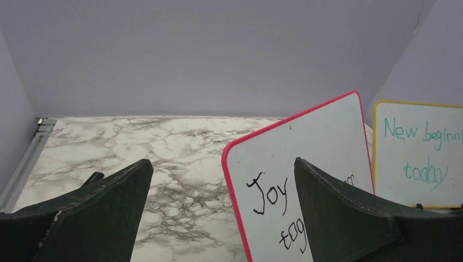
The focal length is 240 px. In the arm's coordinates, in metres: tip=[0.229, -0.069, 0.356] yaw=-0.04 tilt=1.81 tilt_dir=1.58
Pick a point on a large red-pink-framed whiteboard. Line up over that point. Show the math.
Large red-pink-framed whiteboard: at (320, 136)
Where the gripper would land: below the image
Gap right in the image ≈ 0.196 m
Gap up in the image ≈ 0.237 m
Image right, in the arm's axes = (cos(yaw), sin(yaw)) = (cos(-0.04), sin(-0.04)) = (0.999, -0.040)
Image up, in the arm's axes = (-sin(yaw), cos(yaw)) = (0.040, 0.999)
Move = gap right × image right + gap up × image up = 0.196 × (0.999, -0.040) + 0.237 × (0.040, 0.999) = (0.205, 0.229) m
New position = tip + move = (0.229, -0.069) + (0.205, 0.229) = (0.434, 0.160) m
Distance to move = √(0.205² + 0.229²) = 0.307 m
Lined up before moving (within 0.02 m)? 0.307 ≥ 0.02, so no
